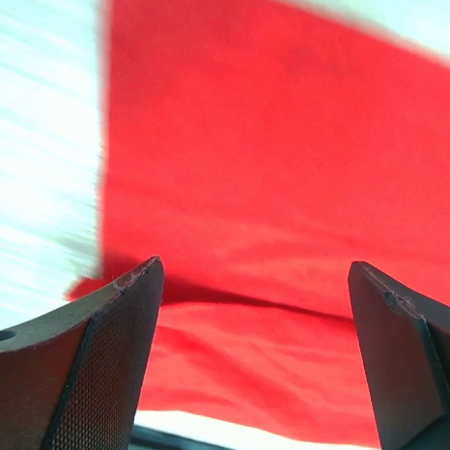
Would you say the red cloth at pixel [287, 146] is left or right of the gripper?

right

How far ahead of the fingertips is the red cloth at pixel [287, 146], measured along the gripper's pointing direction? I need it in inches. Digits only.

3.5

